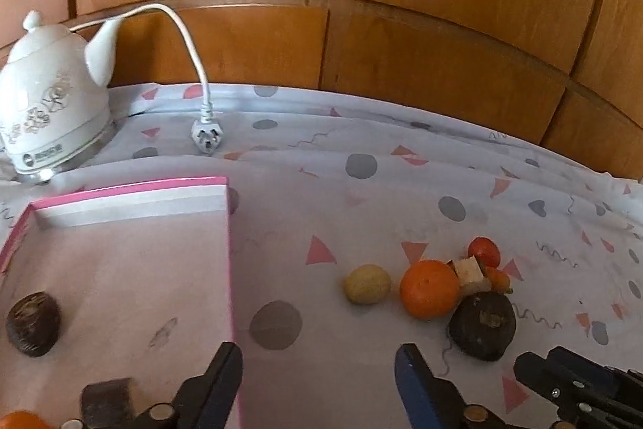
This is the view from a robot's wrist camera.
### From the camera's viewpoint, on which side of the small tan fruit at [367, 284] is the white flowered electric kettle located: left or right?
Left

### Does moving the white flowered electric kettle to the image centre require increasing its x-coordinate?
Yes

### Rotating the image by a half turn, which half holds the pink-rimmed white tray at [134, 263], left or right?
Right

